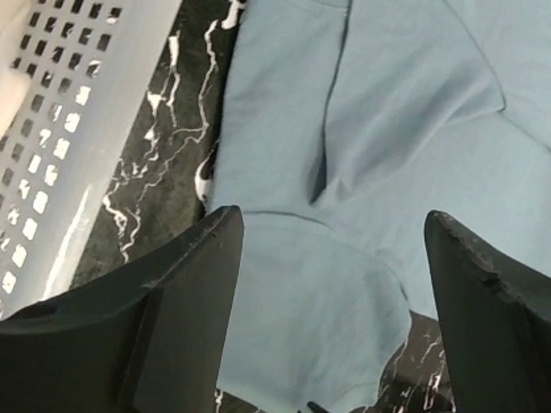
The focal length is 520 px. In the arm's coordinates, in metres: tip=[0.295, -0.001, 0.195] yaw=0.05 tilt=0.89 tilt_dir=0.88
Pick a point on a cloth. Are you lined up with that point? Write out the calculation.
Cloth: pixel (418, 71)
Where the gripper would land, going straight down: (126, 121)
Offset right in the image ≈ 0.228 m
Offset up in the image ≈ 0.015 m
Image right, in the arm's axes = (cos(yaw), sin(yaw)) = (cos(0.05), sin(0.05)) = (0.999, 0.050)
Image up, in the arm's axes = (-sin(yaw), cos(yaw)) = (-0.050, 0.999)
Move = offset right × image right + offset up × image up = 0.228 × (0.999, 0.050) + 0.015 × (-0.050, 0.999) = (0.227, 0.026) m
Goal = tip + move = (0.295, -0.001) + (0.227, 0.026) = (0.522, 0.025) m
Distance to move = √(0.227² + 0.026²) = 0.228 m
Lined up (within 0.02 m)? 0.228 ≥ 0.02, so no
